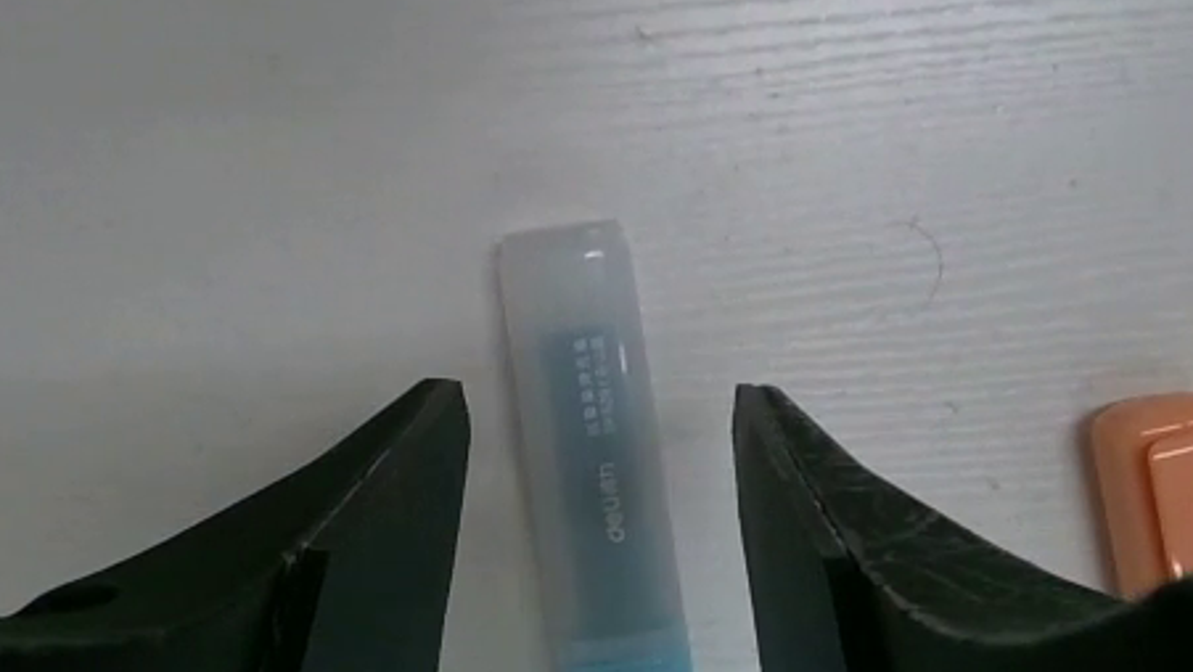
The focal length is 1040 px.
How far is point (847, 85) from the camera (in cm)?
19.0
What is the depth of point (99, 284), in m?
0.19
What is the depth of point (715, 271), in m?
0.19
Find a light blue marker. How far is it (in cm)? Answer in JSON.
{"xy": [604, 541], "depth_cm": 18.2}
